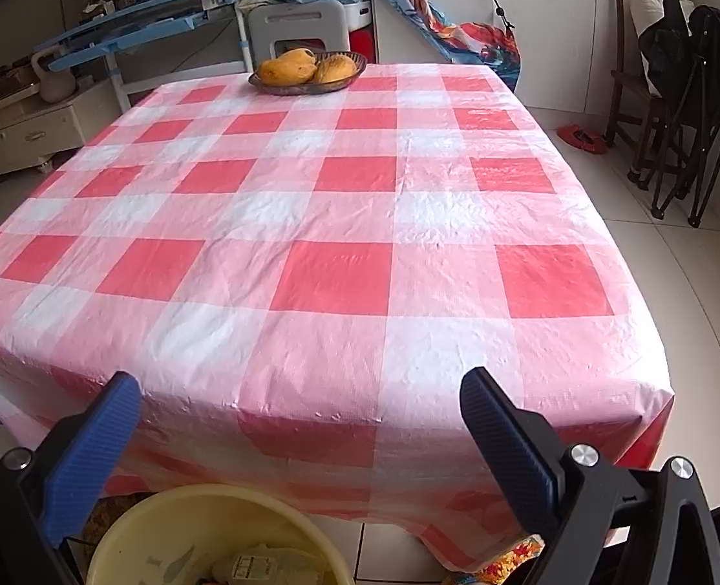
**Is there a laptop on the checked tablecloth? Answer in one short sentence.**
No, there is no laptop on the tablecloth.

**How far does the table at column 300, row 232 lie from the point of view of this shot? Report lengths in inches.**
9.0 inches

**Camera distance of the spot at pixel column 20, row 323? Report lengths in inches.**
6.9 inches

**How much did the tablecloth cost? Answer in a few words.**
Can't tell from the photo.

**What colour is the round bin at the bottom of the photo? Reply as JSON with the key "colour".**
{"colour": "yellow"}

